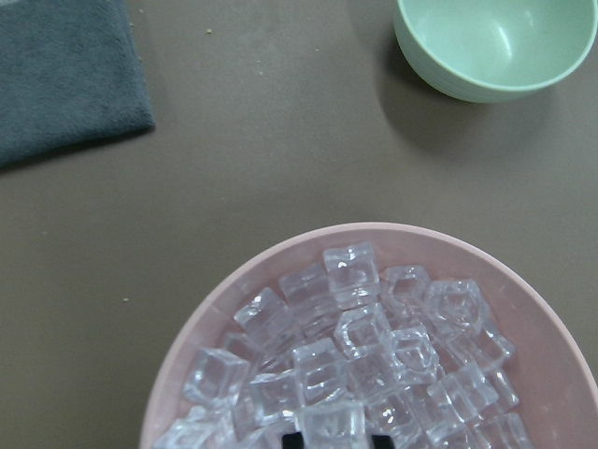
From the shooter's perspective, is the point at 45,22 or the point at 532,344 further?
the point at 45,22

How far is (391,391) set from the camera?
0.727 ft

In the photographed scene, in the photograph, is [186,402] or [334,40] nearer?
[186,402]

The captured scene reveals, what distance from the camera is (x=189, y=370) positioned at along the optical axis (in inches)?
7.68

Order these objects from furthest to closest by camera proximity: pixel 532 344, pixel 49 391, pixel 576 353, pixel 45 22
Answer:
pixel 45 22, pixel 49 391, pixel 532 344, pixel 576 353

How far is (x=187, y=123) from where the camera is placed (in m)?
0.300

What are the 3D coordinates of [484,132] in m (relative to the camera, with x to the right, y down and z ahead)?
(0.136, -0.067, 0.318)

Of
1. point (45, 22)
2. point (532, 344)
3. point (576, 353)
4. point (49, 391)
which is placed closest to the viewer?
point (576, 353)

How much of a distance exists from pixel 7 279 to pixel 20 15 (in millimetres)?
180

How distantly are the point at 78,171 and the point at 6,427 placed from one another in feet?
0.528

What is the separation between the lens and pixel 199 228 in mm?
287

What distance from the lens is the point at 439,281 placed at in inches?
8.71

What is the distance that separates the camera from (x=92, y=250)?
0.913 feet

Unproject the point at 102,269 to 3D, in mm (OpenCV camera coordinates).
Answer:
(-126, 30, 276)

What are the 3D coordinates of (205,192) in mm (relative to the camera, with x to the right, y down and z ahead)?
(-64, -21, 292)

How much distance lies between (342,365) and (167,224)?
145 mm

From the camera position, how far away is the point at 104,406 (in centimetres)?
26.1

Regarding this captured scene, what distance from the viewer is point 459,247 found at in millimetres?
200

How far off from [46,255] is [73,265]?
0.060 feet

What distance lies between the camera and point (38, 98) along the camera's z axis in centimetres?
28.4

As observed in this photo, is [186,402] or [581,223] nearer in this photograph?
[186,402]

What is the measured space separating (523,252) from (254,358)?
20.3 cm

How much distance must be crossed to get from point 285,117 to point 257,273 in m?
0.148
